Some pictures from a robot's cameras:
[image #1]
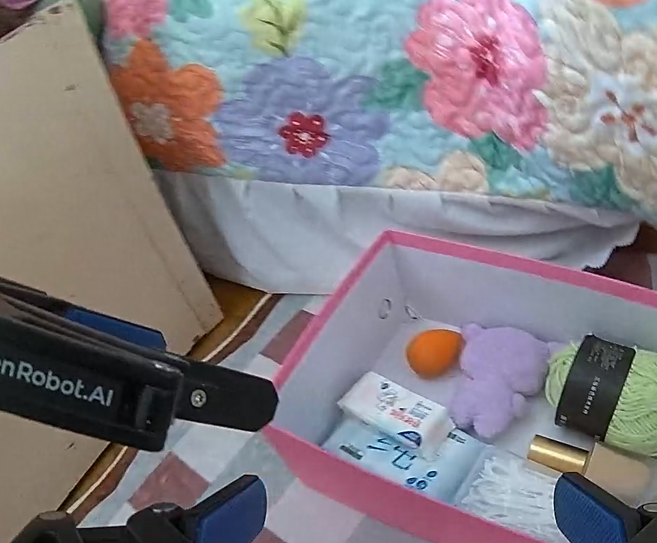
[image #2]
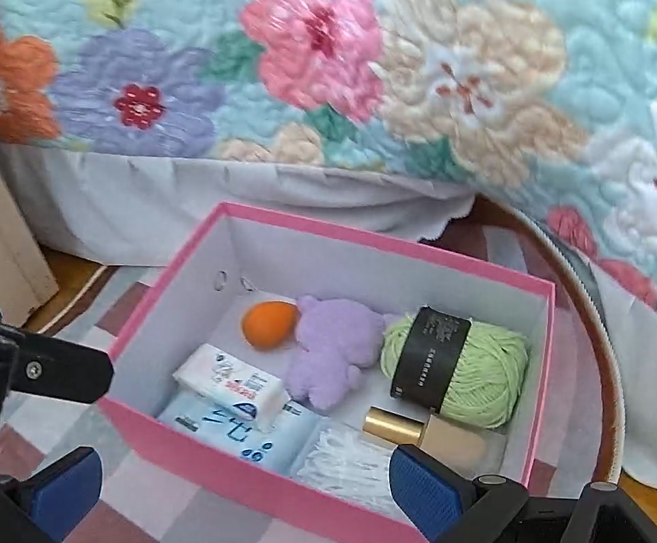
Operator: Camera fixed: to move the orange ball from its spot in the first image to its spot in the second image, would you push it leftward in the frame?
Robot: yes
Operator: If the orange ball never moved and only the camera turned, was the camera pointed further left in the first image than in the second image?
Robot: yes
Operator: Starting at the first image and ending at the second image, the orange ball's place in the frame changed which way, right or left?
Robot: left
